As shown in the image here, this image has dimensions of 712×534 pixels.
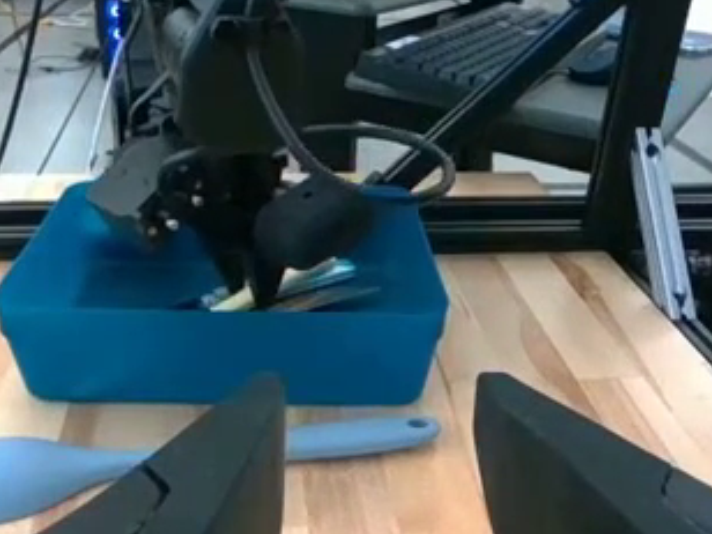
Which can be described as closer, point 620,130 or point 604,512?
point 604,512

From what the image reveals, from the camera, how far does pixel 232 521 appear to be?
2.68 inches

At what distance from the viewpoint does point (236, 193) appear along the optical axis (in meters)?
0.431

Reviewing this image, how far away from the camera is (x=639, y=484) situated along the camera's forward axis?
2.84 inches

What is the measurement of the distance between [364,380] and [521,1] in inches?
37.55

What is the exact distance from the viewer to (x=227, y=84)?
12.98 inches

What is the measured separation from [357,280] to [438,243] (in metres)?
0.102

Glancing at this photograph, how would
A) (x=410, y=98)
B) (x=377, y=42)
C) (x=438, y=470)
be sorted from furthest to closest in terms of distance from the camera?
(x=377, y=42) > (x=410, y=98) > (x=438, y=470)

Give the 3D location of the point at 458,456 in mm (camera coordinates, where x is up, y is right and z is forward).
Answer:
(-102, 55, 408)

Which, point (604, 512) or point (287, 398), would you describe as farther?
point (287, 398)

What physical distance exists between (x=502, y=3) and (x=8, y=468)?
100.2cm

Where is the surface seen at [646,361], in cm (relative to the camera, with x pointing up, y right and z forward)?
(-6.2, 19.0, 50.2)

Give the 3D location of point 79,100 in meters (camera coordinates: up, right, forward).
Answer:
(0.829, -1.378, 3.654)

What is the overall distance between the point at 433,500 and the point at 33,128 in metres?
3.330

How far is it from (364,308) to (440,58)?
1.277 feet

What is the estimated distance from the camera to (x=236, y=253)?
0.468m

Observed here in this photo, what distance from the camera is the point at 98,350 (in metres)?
0.402

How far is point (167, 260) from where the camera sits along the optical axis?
578mm

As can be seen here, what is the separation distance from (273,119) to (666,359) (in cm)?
32.3

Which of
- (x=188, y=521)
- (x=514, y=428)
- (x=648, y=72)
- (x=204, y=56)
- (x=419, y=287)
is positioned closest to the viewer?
(x=188, y=521)

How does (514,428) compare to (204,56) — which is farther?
(204,56)

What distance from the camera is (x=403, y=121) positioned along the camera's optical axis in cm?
83.0

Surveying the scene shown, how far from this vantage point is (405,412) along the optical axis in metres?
0.436
